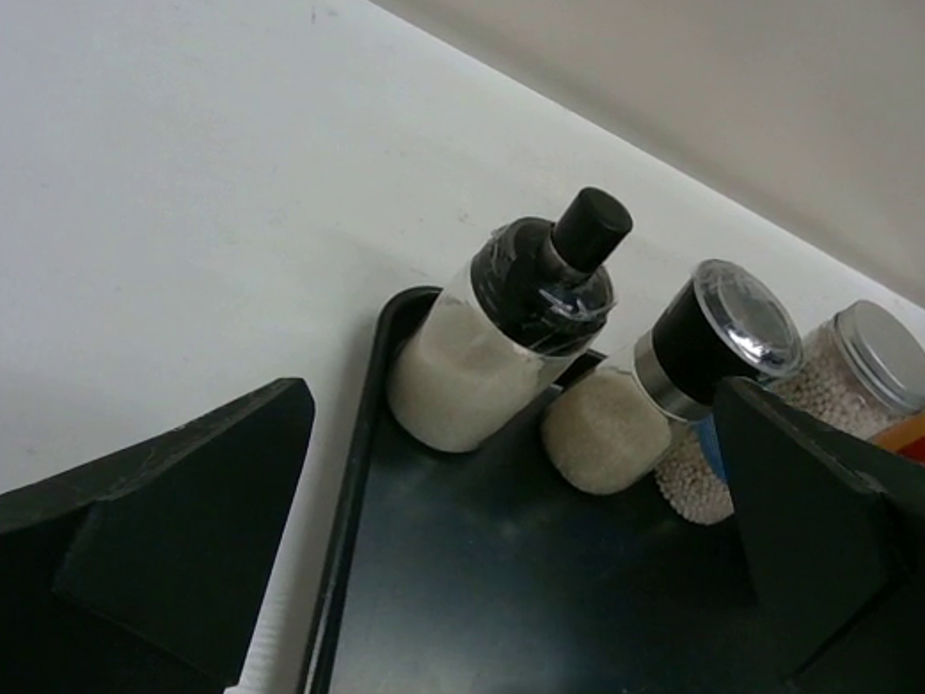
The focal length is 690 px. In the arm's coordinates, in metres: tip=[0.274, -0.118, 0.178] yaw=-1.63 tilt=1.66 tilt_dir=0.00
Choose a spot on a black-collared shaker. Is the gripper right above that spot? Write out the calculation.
Black-collared shaker: pixel (687, 380)
Spot straight below the gripper: (267, 637)
Error right in the picture ≈ 0.124 m
Error up in the picture ≈ 0.102 m
Picture right, in the arm's axes = (cos(yaw), sin(yaw)) = (cos(-1.63), sin(-1.63)) = (-0.059, -0.998)
Picture up, in the arm's axes = (-sin(yaw), cos(yaw)) = (0.998, -0.059)
Move = error right × picture right + error up × picture up = 0.124 × (-0.059, -0.998) + 0.102 × (0.998, -0.059) = (0.094, -0.130) m
Goal = tip + move = (0.274, -0.118) + (0.094, -0.130) = (0.368, -0.248) m
Distance to move = √(0.094² + (-0.130)²) = 0.160 m
Lined up (within 0.02 m)? 0.160 ≥ 0.02, so no
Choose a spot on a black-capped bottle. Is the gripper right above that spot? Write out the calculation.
Black-capped bottle: pixel (485, 359)
Spot straight below the gripper: (267, 637)
Error right in the picture ≈ 0.040 m
Error up in the picture ≈ 0.097 m
Picture right, in the arm's axes = (cos(yaw), sin(yaw)) = (cos(-1.63), sin(-1.63)) = (-0.059, -0.998)
Picture up, in the arm's axes = (-sin(yaw), cos(yaw)) = (0.998, -0.059)
Move = error right × picture right + error up × picture up = 0.040 × (-0.059, -0.998) + 0.097 × (0.998, -0.059) = (0.094, -0.046) m
Goal = tip + move = (0.274, -0.118) + (0.094, -0.046) = (0.368, -0.164) m
Distance to move = √(0.094² + (-0.046)²) = 0.105 m
Lined up (within 0.02 m)? 0.105 ≥ 0.02, so no
